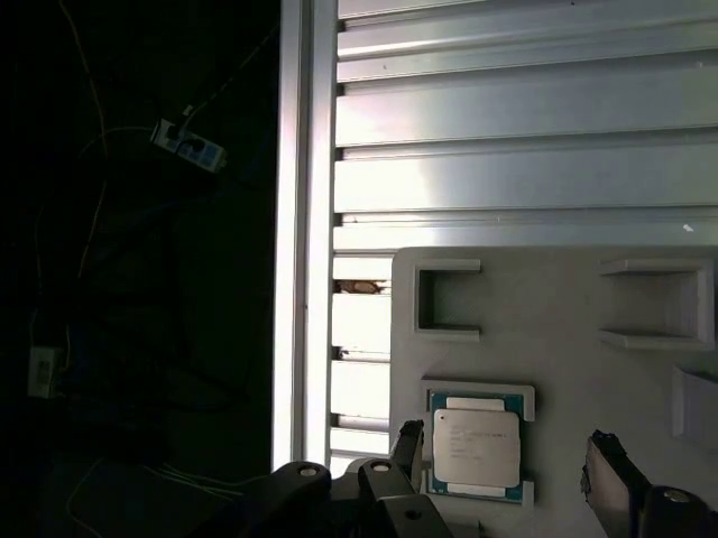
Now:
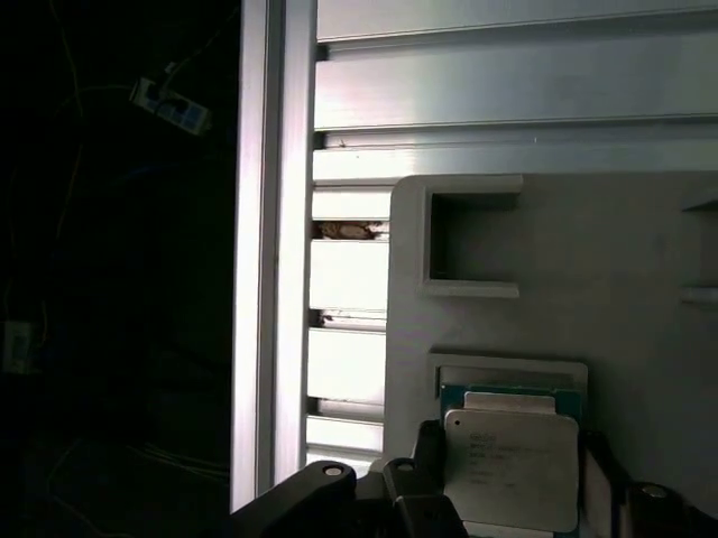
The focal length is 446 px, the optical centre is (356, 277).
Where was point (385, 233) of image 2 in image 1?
[388, 288]
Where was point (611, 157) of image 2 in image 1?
[552, 235]
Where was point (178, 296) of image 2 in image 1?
[195, 322]
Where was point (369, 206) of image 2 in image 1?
[376, 269]
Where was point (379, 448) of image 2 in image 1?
[386, 452]
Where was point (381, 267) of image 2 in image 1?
[386, 315]
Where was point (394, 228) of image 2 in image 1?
[394, 287]
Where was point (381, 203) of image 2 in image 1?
[385, 266]
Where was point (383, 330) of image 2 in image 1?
[387, 361]
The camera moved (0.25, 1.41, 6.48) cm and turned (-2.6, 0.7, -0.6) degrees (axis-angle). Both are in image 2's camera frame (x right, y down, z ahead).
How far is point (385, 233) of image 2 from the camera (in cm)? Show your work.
Match in image 1: (388, 288)
Lens distortion: small
Corrected for the turn = (388, 288) rotated by (2.6, -0.7, 0.6) degrees = (383, 268)
Disparity in y = 268 - 233 = 35 px
Pixels from centre = 268 - 277 = -9 px
Depth = (focal length * move down - pixels from centre * move ahead) / disparity = (446 * 1.41 - (-9) * 6.48) / 35 = (628.86 - (-58.32)) / 35 = 687.18 / 35 = 19.6 cm
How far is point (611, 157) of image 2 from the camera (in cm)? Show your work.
Match in image 1: (552, 235)
Lens distortion: small
Corrected for the turn = (552, 235) rotated by (2.6, -0.7, 0.6) degrees = (547, 217)
Disparity in x = 547 - 611 = -64 px
Pixels from centre = 547 - 356 = 191 px
Depth = (focal length * move right - pixels from centre * move ahead) / disparity = (446 * 0.25 - 191 * 6.48) / (-64) = (111.5 - 1237.68) / (-64) = -1126.18 / (-64) = 17.6 cm
